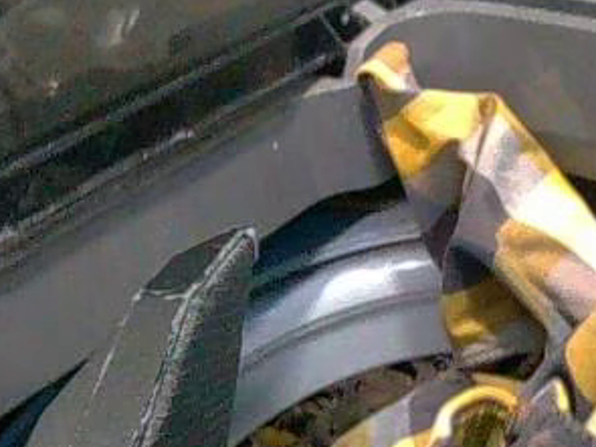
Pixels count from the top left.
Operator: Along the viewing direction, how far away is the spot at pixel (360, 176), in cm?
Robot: About 46.1 centimetres.
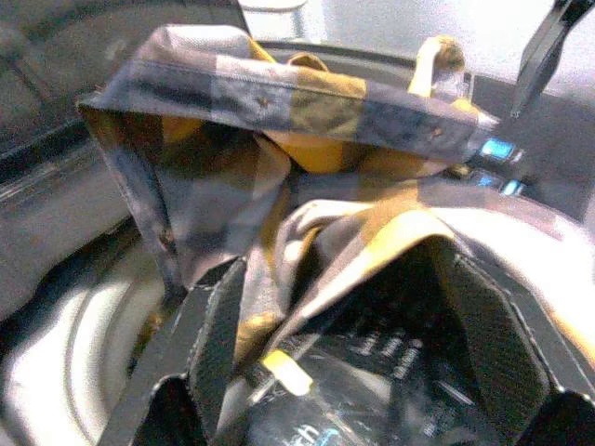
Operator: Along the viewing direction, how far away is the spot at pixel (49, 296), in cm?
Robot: About 31.3 centimetres.
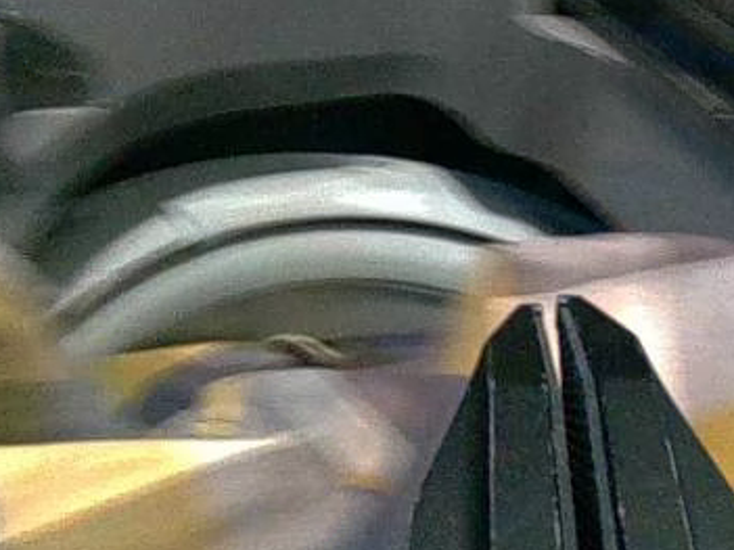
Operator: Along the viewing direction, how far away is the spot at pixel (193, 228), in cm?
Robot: About 37.8 centimetres.
